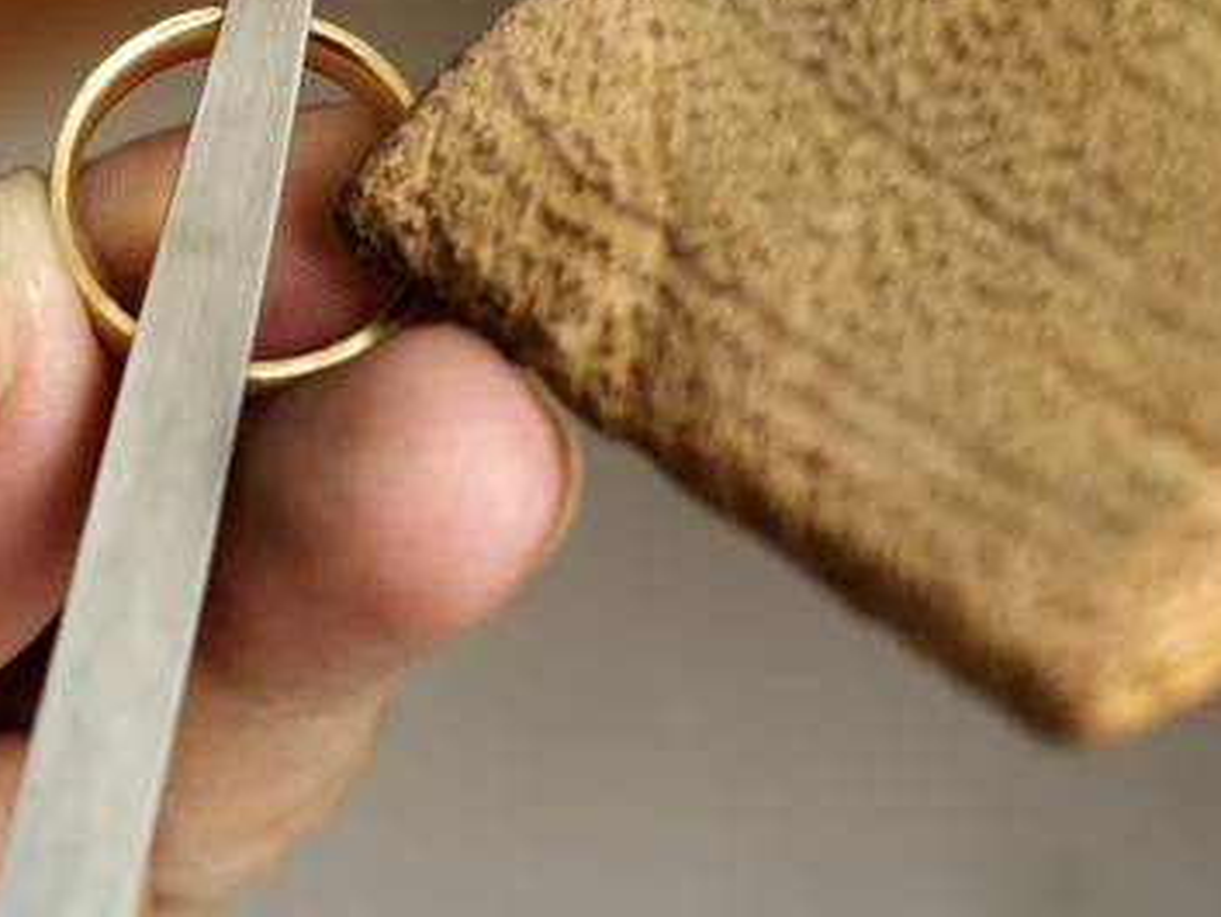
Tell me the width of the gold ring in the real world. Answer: 0.021 m
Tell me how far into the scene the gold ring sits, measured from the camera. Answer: 0.176 m
